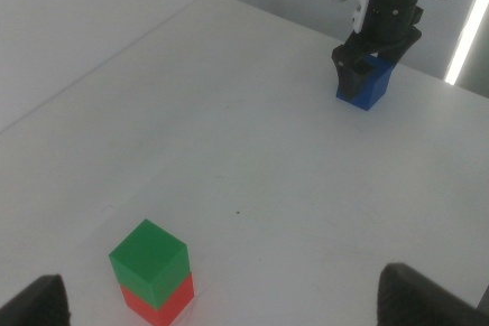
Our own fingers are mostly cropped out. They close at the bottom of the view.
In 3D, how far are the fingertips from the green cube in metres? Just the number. 0.324
